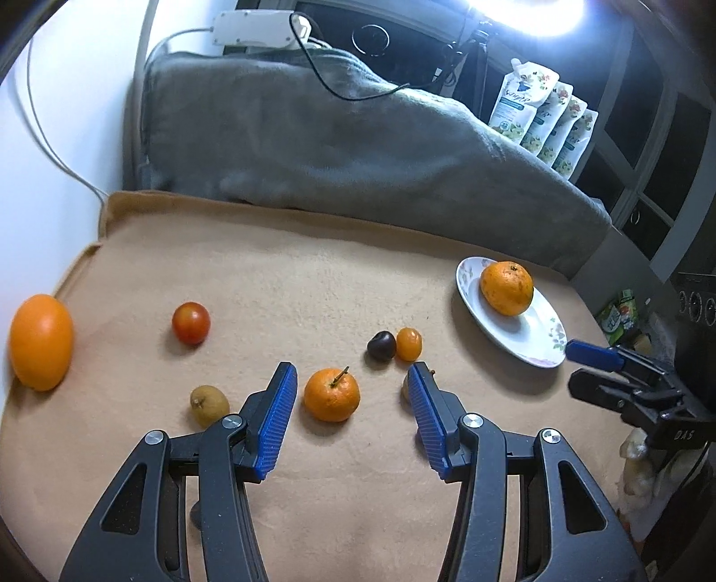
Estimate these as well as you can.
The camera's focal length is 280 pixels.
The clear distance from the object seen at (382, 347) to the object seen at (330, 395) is 4.3 cm.
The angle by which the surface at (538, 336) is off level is 27 deg.
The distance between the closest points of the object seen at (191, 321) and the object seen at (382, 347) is 12.5 cm.
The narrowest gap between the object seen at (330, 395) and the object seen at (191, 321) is 8.4 cm.
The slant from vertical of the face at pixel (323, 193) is 8 deg.
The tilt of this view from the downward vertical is 49 deg.
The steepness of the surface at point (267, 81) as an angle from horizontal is 78 deg.
